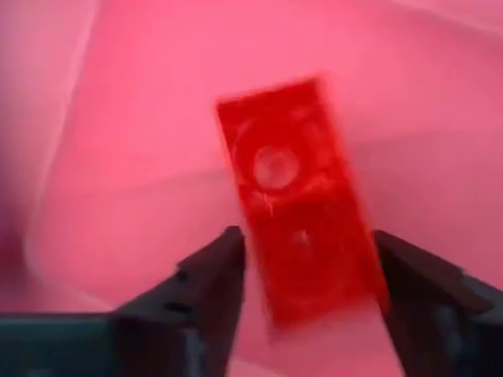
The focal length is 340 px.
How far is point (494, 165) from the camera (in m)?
0.133
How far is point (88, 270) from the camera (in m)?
0.152
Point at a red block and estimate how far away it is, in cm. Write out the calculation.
Location: (315, 251)
Edges: (270, 92), (331, 311)
Size in pixels = sqrt((331 - 270)^2 + (311 - 92)^2) = 227 px
Real size ≈ 6.2 cm
Distance from the camera = focal length * real size / size in pixels = 340 * 6.2 / 227 = 9.3 cm
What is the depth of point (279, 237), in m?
0.093
